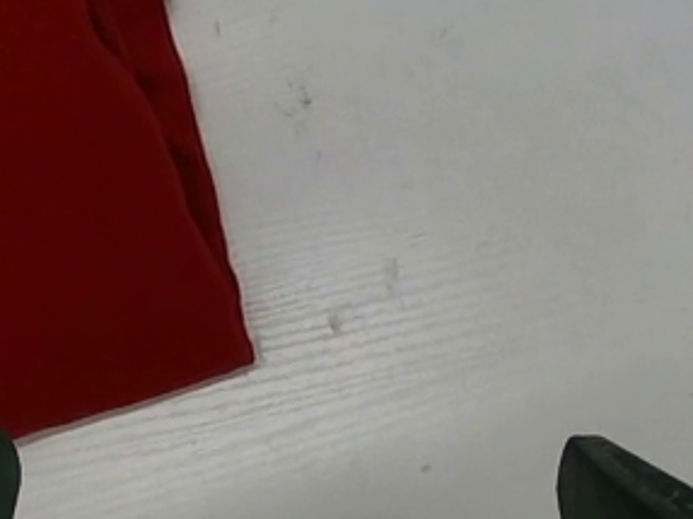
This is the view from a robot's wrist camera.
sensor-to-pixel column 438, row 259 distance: 0.356 m
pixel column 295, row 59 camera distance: 0.368 m
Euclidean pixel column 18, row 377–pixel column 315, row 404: 0.105 m
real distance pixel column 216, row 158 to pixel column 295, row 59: 0.049 m
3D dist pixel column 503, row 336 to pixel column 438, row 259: 0.038 m
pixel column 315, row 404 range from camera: 0.344 m
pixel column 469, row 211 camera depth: 0.360 m
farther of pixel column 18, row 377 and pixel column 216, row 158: Pixel column 216, row 158
